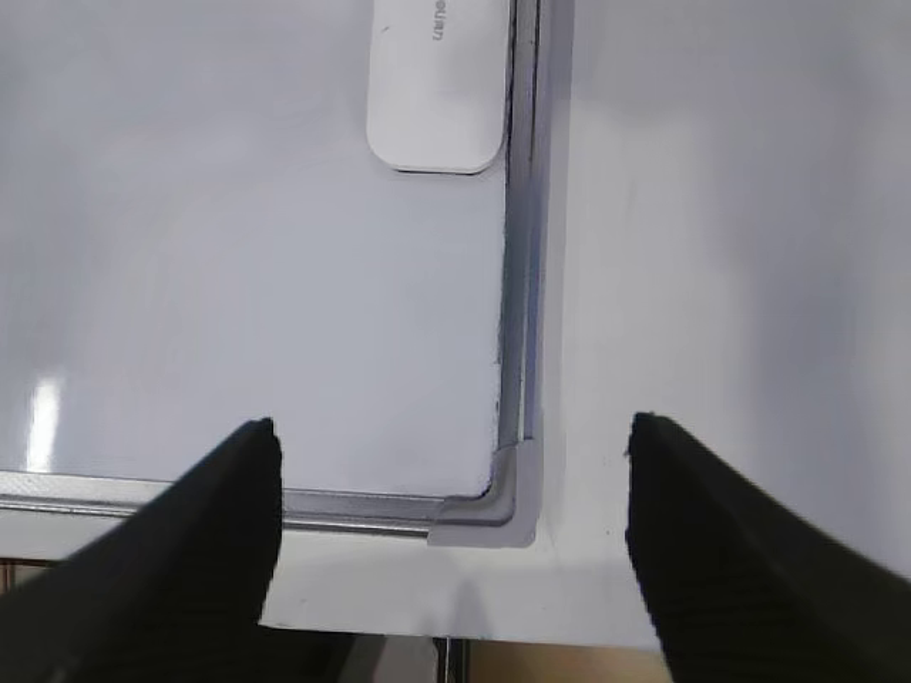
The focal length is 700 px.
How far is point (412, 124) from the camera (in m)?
0.315
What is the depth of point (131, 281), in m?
0.339
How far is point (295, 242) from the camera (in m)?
0.338
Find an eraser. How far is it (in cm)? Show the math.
Position in the image: (439, 86)
Edges: (368, 82), (506, 88)
Size in pixels = √((506 − 368)² + (88 − 82)²) = 138 px
Actual size ≈ 6.3 cm
Depth = focal length × actual size / size in pixels = 700 × 6.3 / 138 = 32.0 cm
